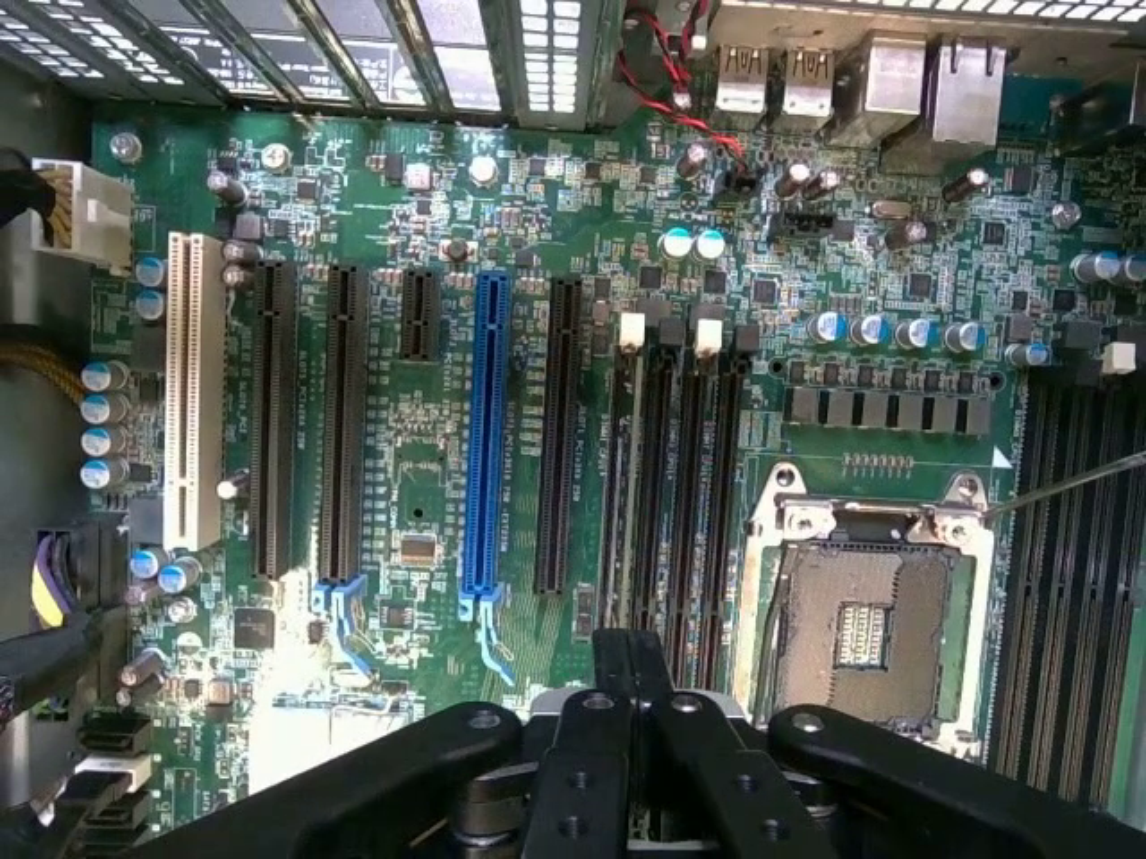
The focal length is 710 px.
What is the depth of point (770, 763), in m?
0.089
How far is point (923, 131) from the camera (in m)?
0.177
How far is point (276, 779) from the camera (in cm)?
20.8
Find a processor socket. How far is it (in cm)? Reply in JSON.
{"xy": [869, 609], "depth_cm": 21.1}
